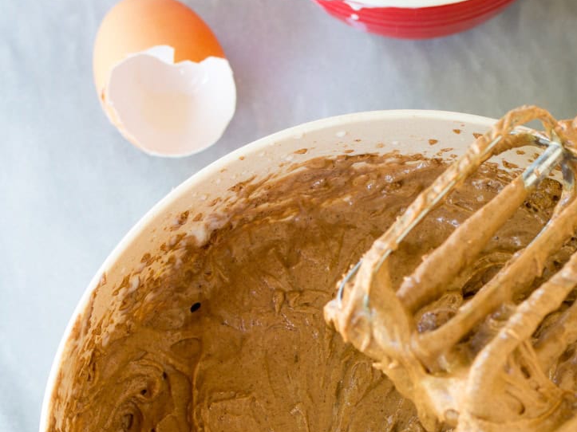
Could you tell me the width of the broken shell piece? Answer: 42 millimetres
